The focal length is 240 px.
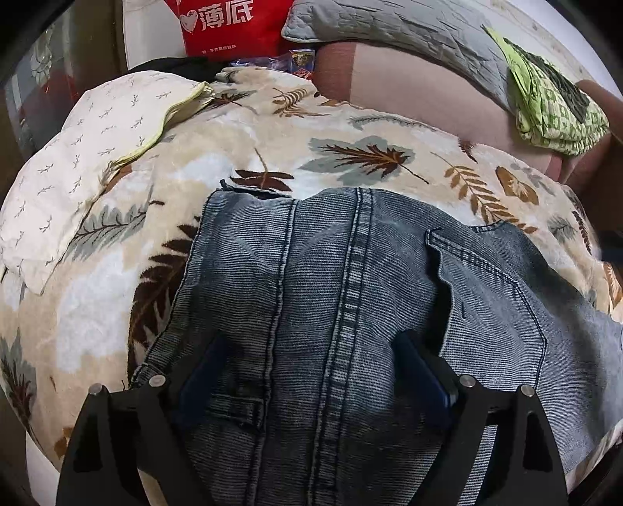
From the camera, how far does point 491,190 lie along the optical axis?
266 millimetres

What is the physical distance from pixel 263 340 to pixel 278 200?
8.5cm

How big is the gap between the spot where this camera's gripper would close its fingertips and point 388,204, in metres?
0.091

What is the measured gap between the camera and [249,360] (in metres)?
0.094

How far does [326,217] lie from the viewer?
13.2cm

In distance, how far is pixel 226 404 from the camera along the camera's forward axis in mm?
79

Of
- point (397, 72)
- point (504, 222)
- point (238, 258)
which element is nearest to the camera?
point (238, 258)

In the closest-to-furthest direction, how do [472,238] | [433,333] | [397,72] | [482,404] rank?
[482,404]
[433,333]
[472,238]
[397,72]

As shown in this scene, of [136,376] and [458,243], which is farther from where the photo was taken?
[458,243]

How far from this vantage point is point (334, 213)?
134 millimetres

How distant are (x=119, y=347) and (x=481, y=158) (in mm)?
563

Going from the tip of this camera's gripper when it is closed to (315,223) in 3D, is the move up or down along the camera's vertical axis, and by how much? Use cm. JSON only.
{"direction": "up", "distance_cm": 5.9}

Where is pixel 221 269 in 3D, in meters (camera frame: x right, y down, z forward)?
(-0.047, 0.001, 0.120)

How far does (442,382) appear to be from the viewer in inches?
2.64

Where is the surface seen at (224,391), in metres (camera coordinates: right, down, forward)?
(-0.035, 0.051, 0.084)

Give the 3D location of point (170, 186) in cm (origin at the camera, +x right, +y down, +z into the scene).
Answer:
(-10.6, -6.1, 15.1)

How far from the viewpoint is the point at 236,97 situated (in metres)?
0.372

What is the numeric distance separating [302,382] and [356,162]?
0.774 ft

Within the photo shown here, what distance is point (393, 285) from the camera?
11.1 cm

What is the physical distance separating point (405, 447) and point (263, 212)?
14.3 centimetres

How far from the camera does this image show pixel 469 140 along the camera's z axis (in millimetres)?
435

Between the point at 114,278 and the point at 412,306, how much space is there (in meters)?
0.189

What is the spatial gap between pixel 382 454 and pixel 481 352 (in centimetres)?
7.4

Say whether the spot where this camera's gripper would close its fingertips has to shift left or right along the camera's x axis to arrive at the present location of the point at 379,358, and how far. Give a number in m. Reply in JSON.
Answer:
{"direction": "right", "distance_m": 0.029}

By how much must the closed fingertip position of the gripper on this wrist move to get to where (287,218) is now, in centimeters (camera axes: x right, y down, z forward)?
(-1.3, -6.2, 0.2)

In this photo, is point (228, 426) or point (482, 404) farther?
point (228, 426)

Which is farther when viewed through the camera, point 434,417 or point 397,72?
point 397,72
